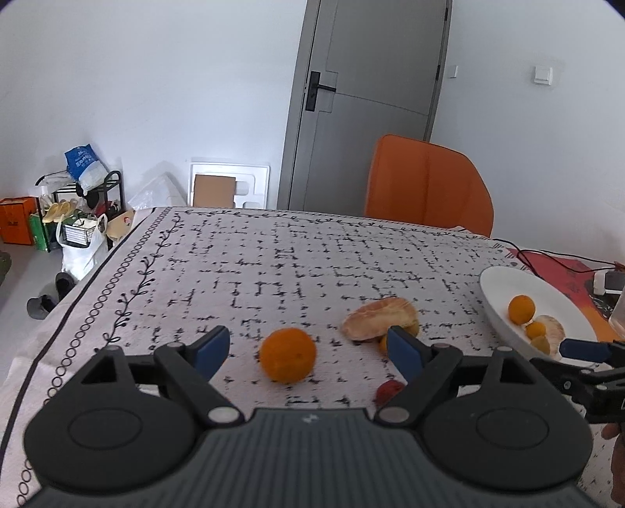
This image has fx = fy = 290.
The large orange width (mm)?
About 42 millimeters across.

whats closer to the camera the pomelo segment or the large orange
The nearer one is the large orange.

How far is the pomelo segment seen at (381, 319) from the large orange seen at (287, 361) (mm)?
About 99 millimeters, straight-line.

